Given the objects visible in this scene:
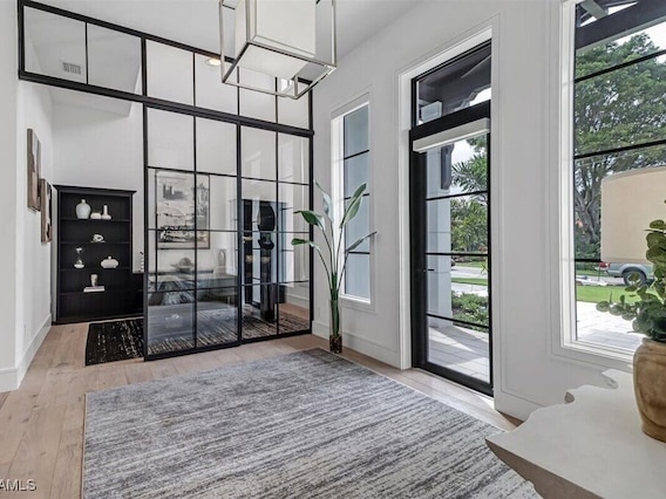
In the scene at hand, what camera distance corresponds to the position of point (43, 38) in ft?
10.8

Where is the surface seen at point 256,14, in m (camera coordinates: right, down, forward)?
(-0.45, -1.39, 2.16)

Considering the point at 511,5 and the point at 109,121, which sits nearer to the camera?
the point at 511,5

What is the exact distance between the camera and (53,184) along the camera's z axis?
5.45m

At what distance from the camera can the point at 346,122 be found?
434cm

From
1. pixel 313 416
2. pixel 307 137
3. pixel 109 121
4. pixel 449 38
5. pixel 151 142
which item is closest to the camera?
pixel 313 416

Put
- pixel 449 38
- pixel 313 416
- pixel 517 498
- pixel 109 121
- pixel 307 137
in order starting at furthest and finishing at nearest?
pixel 109 121 → pixel 307 137 → pixel 449 38 → pixel 313 416 → pixel 517 498

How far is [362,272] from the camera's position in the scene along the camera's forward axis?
4113mm

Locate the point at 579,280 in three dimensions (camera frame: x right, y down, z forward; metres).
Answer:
(1.53, 0.19, 2.28)

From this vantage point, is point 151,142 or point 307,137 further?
point 307,137

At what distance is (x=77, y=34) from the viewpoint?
11.2 ft

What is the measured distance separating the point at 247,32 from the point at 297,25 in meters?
0.32

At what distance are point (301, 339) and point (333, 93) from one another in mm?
3001

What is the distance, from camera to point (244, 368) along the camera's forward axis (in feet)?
11.2

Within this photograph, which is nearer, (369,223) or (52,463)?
(52,463)

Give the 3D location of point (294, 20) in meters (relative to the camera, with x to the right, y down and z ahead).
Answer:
(-0.24, -1.44, 2.30)

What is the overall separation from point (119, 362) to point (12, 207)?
1.69m

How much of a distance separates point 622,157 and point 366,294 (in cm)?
255

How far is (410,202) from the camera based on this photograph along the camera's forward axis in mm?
3476

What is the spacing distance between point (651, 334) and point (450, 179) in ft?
7.49

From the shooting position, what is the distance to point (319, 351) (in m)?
3.91

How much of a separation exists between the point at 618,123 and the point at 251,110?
3488mm

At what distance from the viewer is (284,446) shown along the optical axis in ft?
6.88
